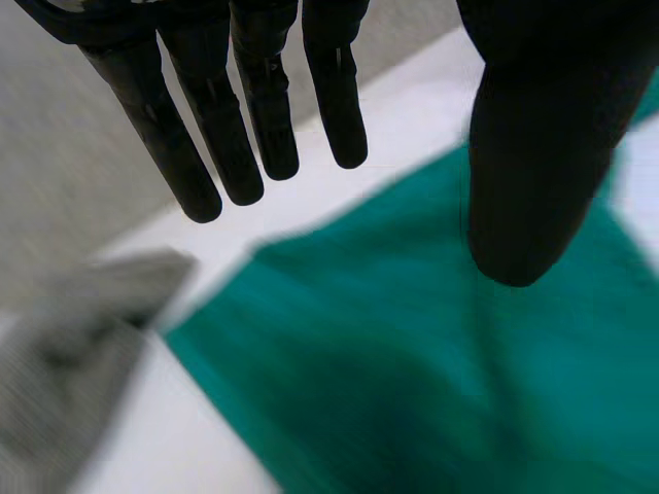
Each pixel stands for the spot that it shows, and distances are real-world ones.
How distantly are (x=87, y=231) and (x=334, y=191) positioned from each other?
0.42m

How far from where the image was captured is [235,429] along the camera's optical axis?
0.24m

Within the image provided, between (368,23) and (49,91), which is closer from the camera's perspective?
(49,91)

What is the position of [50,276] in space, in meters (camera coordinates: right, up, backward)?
(-0.421, -0.039, -0.604)

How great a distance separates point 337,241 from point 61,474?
24.8cm

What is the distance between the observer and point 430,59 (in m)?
0.75

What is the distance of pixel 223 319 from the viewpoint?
1.066ft

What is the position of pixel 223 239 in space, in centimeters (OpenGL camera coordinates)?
(-11.9, 1.3, -45.2)

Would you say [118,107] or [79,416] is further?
[118,107]

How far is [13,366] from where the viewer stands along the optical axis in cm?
25.6

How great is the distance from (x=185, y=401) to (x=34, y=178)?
0.48 m

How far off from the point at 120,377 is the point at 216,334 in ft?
0.24

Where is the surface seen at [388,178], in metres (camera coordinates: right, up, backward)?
(0.058, 0.071, -0.400)

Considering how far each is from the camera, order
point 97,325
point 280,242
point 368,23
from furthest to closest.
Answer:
point 368,23 → point 280,242 → point 97,325

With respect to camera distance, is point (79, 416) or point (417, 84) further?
point (417, 84)

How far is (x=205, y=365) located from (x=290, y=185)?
26.9cm

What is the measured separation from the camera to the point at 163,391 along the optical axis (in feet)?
0.93

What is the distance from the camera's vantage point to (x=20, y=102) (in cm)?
53.3

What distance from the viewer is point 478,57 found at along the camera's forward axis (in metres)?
0.62

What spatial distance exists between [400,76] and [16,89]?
1.923ft

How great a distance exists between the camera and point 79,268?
62.2cm

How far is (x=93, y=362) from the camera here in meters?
0.28

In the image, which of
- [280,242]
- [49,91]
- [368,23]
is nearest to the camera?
[280,242]
